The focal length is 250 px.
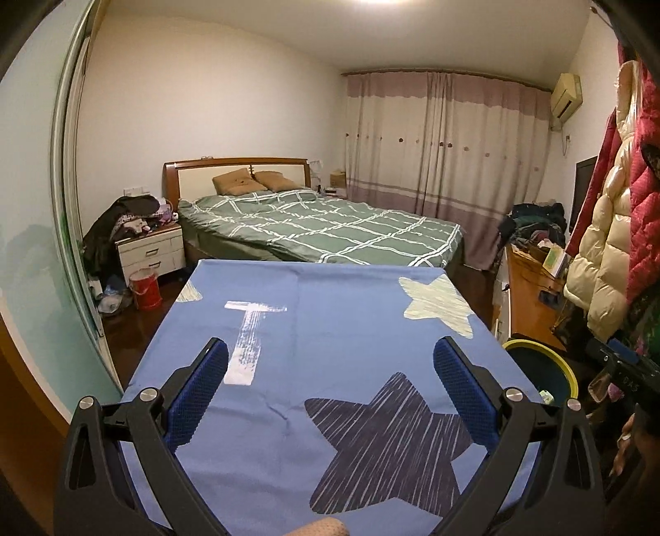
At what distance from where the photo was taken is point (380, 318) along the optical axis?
1.491 ft

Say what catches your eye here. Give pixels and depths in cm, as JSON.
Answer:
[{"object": "blue star-print cloth", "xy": [330, 321], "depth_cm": 43.7}, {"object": "dark star", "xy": [388, 441], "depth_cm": 22.7}]

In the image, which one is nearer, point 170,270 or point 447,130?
point 170,270

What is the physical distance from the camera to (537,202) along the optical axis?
2.202 meters

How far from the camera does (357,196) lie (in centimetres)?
354.4

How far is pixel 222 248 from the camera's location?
1514 millimetres

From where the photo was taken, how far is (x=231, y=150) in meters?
2.322

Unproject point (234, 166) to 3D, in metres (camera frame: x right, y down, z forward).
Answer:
(-0.967, -1.100, 2.361)

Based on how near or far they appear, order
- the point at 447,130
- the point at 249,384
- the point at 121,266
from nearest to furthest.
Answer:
1. the point at 249,384
2. the point at 121,266
3. the point at 447,130

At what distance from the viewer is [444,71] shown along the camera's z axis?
2.250 metres

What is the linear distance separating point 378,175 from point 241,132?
1.910 meters

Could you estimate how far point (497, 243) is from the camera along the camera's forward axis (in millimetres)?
2523

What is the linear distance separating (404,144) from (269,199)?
1.982 metres

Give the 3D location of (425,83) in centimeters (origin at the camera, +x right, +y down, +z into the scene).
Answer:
(128.4, -246.9, 246.4)

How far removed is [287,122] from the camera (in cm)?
273.5

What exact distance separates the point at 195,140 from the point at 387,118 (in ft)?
8.077

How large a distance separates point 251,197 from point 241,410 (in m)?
2.201

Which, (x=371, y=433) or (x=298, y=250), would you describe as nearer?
(x=371, y=433)
